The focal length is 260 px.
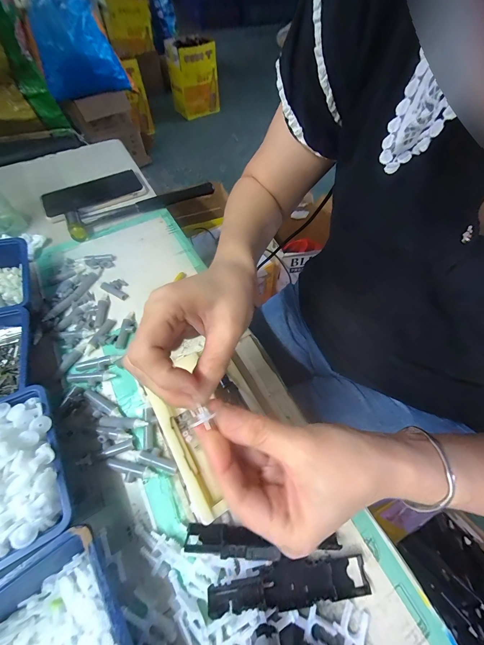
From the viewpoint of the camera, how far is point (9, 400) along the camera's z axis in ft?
0.722

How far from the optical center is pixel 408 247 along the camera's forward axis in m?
0.192

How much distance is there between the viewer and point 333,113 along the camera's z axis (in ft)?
0.673

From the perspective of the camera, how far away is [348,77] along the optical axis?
7.04 inches

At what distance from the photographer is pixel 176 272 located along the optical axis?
365 millimetres

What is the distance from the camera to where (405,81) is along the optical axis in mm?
148

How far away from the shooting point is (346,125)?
8.03 inches

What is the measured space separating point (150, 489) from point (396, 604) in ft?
0.686

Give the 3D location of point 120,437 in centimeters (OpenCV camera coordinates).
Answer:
(-11.6, 11.0, 24.4)

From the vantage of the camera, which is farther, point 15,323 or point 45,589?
point 15,323

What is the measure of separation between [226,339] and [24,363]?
24.9 cm

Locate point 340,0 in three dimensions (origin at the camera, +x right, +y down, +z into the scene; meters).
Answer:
(0.061, -0.199, 0.159)

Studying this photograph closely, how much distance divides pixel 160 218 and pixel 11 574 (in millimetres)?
415

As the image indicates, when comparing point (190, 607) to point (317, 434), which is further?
point (190, 607)

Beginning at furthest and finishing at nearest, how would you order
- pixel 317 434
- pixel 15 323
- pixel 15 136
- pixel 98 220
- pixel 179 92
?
pixel 179 92 → pixel 15 136 → pixel 98 220 → pixel 15 323 → pixel 317 434

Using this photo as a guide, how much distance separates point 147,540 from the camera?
8.10 inches

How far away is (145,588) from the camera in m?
0.194

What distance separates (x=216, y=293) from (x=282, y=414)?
158 mm

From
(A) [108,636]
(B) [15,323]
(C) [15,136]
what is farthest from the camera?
(C) [15,136]

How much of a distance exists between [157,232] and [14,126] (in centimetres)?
47.4

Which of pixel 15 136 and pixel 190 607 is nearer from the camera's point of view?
pixel 190 607

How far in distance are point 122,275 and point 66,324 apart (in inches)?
3.64

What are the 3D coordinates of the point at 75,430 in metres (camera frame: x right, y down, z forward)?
(-0.164, 0.106, 0.252)
